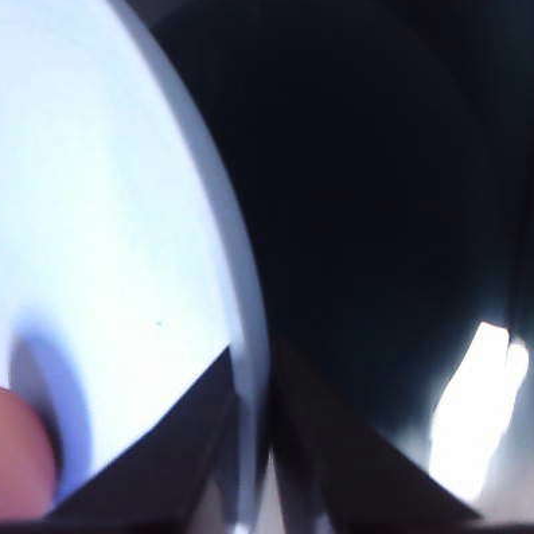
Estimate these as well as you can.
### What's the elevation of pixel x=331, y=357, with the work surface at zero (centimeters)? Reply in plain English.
Relative to the work surface, the height of pixel x=331, y=357 is 0.0 centimeters.

